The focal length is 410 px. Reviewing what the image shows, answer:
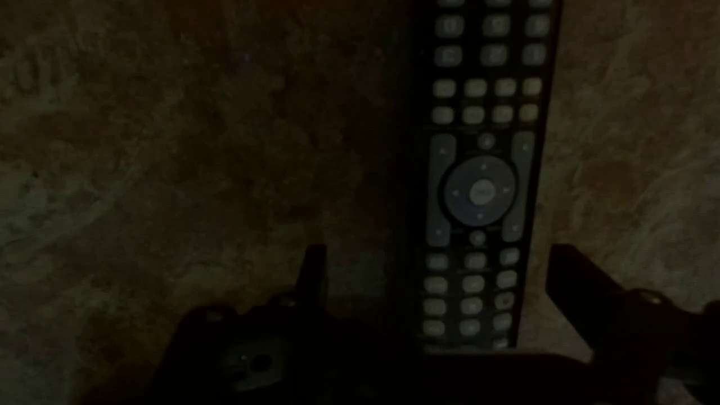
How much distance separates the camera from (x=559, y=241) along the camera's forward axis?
0.615 ft

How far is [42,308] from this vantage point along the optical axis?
0.164 metres

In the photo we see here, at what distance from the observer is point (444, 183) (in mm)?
133

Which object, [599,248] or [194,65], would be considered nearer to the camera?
[194,65]

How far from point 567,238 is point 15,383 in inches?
9.71

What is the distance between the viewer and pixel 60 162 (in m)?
0.147

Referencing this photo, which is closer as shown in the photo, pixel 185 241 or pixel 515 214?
pixel 515 214

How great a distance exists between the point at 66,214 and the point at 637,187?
23.4 cm

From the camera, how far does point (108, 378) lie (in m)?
0.179

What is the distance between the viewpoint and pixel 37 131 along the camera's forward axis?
0.143 metres

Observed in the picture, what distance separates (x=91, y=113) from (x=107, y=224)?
4.2 cm

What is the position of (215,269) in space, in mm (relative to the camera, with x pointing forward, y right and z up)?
(169, -60, -26)

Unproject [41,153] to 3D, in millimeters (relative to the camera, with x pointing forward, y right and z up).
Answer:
(146, -113, 18)

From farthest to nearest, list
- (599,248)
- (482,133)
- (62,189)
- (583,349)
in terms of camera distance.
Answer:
1. (583,349)
2. (599,248)
3. (62,189)
4. (482,133)

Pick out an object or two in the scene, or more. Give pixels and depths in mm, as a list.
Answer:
- black remote (480, 191): 133 mm

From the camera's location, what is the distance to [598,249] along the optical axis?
192 millimetres

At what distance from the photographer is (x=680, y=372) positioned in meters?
0.114

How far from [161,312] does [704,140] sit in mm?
244
